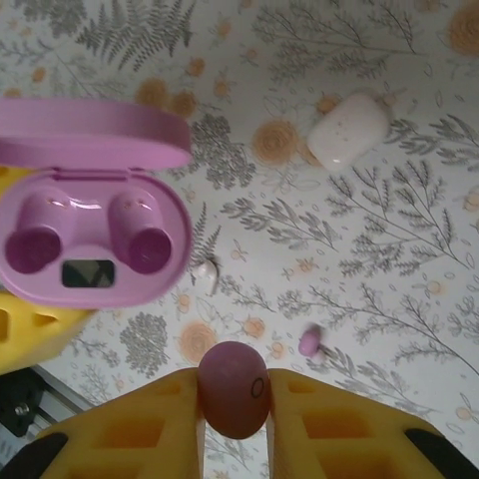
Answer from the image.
The charging case at pixel x=92, y=204 is staying where it is; to get the small white case at pixel x=356, y=127 there, must it go farther from the camera or closer to it?
Closer
Is the small white case at pixel x=356, y=127 wider than 130 mm in width? Answer yes or no.
No
In the image, to move the charging case at pixel x=92, y=204 to the small white case at pixel x=356, y=127, is the direction down or up?
Up
in the image, relative to the small white case at pixel x=356, y=127, is the charging case at pixel x=92, y=204 left or right?
Left
